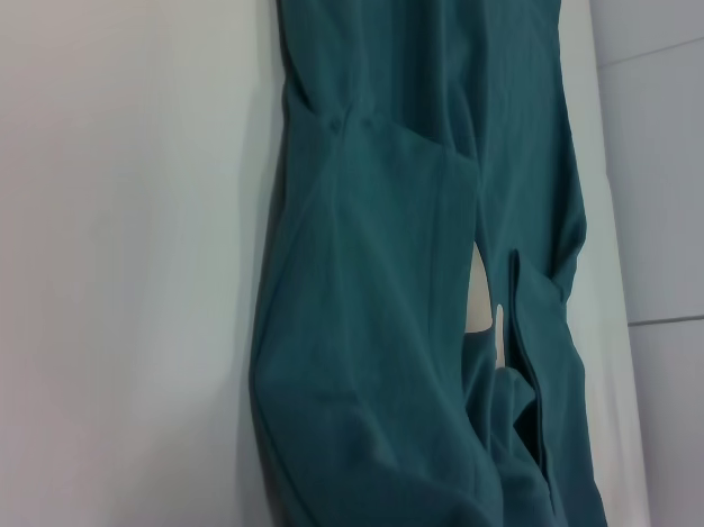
- Guess how far pixel [147, 491] is from the lens. Measure in cm. Digits only.
= 15.5
- Guess how far pixel [355, 323] is from the lens. Measure in cm. Digits only.
= 22.7
- Guess how far pixel [183, 116] is from the lens. Measure in cm. Digits only.
= 18.6
- Guess how far pixel [214, 480] is from the lens. Measure in cm. Digits only.
= 17.4
- Guess how far pixel [126, 76] is from the lens. Measure in cm. Digits only.
= 16.9
